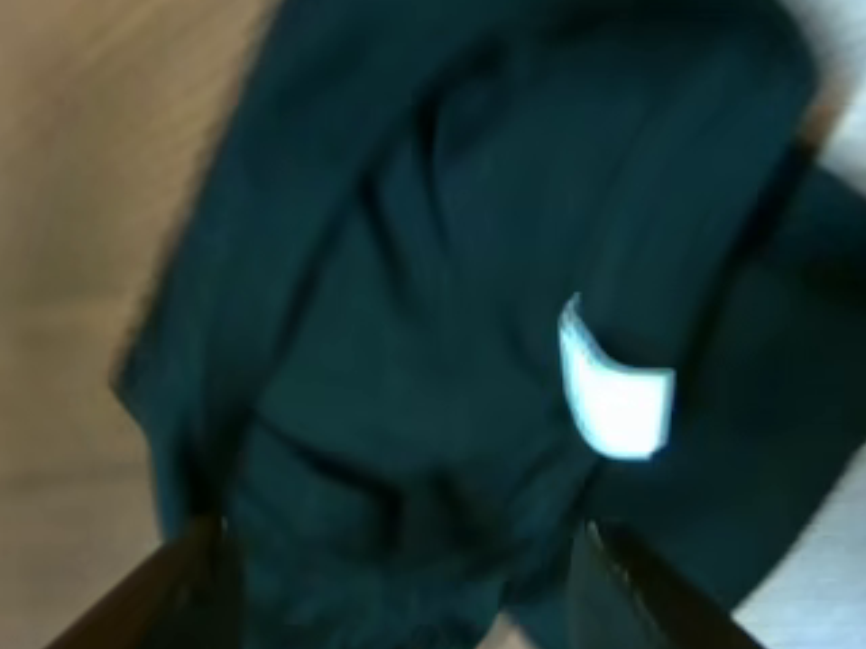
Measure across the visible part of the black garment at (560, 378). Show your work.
Physical span ≈ 18.6 cm
Opposite edges: (193, 219), (824, 492)
Apparent span = √((824 - 193)² + (492 - 219)²) = 688 px
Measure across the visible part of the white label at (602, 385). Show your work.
Physical span ≈ 3.3 cm
Opposite edges: (562, 353), (667, 437)
Apparent span = √((667 - 562)² + (437 - 353)²) = 134 px
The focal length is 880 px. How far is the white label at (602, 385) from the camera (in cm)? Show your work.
Depth = focal length × physical span / apparent span = 880 × 3.3 / 134 = 21.7 cm
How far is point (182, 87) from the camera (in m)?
0.332
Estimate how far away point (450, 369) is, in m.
0.237
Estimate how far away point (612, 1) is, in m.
0.215
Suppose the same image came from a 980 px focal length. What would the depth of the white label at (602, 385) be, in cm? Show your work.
Depth = focal length × physical span / apparent span = 980 × 3.3 / 134 = 24.1 cm
